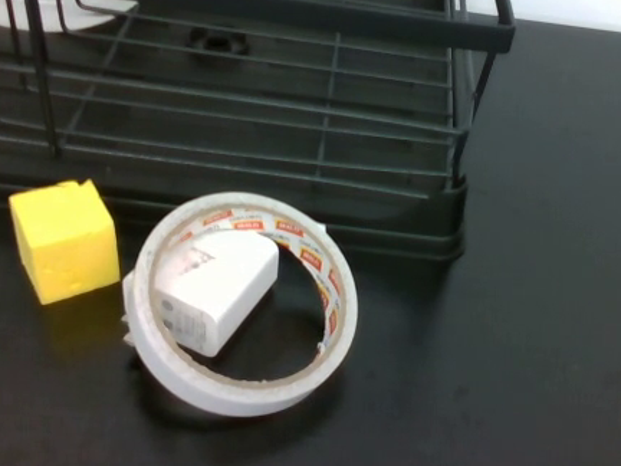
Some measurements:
- Shove the white tape roll away from the yellow cube at (x=63, y=222): does it go right or left in this picture?
- Right.
- In which direction, leftward or rightward from the camera, would a sideways sweep of the white tape roll bring it into contact with the yellow cube at (x=63, y=222)?
- Leftward.
